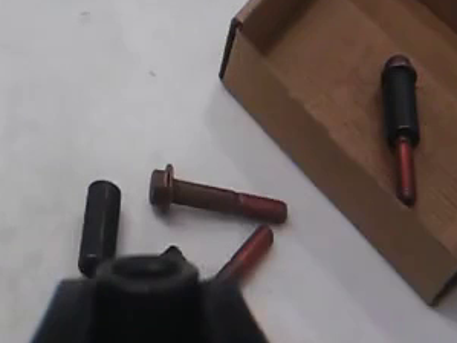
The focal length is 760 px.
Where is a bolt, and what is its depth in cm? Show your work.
Pixel: (167, 190)
Endpoints: (150, 185), (276, 199)
Apparent span = sqrt((276 - 150)^2 + (199 - 185)^2) = 127 px
True span: about 5.8 cm
Depth = focal length * true span / apparent span = 760 * 5.8 / 127 = 34.7 cm
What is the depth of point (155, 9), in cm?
40.1
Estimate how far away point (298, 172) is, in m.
0.36
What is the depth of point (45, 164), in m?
0.34
